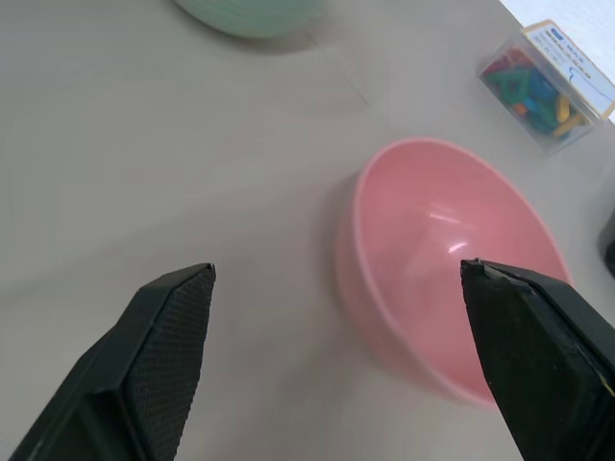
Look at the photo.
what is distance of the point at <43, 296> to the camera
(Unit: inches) Somewhere near 5.7 inches.
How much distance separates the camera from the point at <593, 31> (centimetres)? Looks like 58.8 centimetres.
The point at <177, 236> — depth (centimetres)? Its depth is about 17.8 centimetres.
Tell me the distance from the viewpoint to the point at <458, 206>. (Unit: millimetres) Maybe 237 millimetres.
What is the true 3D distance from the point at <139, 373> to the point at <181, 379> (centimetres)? Close to 1.8 centimetres.
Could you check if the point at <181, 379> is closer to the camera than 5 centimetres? No
